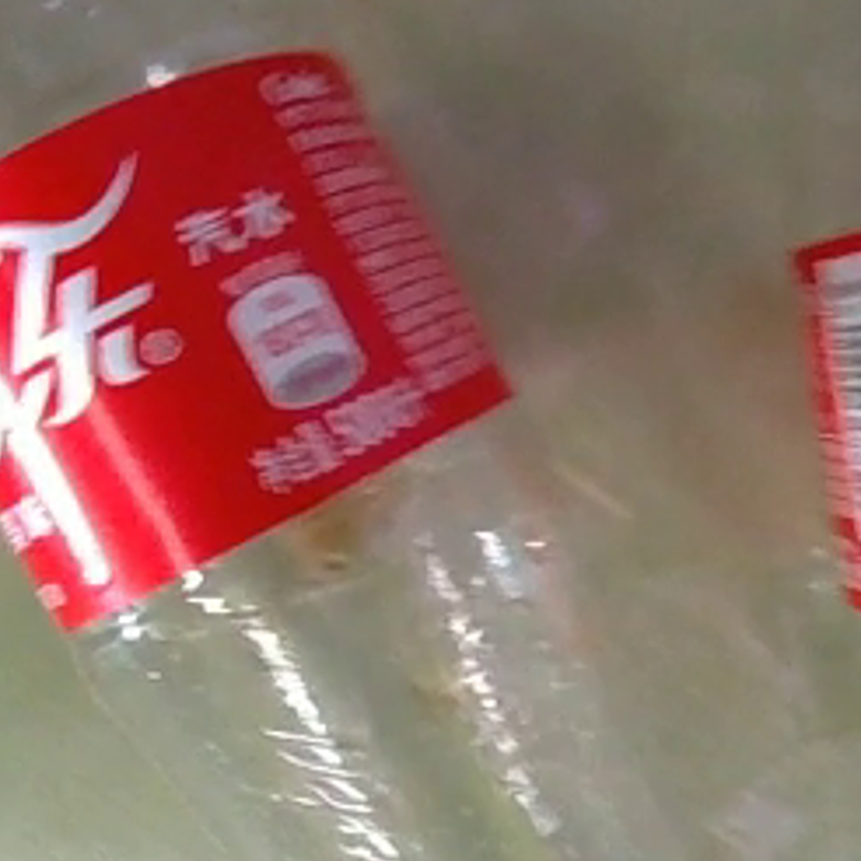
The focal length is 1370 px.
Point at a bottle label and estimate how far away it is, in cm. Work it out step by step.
Position in the image: (183, 320)
Endpoints: (74, 124), (290, 521)
Span in the image = √((290 - 74)² + (521 - 124)²) = 452 px
Physical span ≈ 4.5 cm
Depth = focal length × physical span / span in the image = 1370 × 4.5 / 452 = 13.6 cm
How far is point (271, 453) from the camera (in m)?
0.139
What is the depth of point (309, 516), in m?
0.141
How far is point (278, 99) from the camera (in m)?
0.146
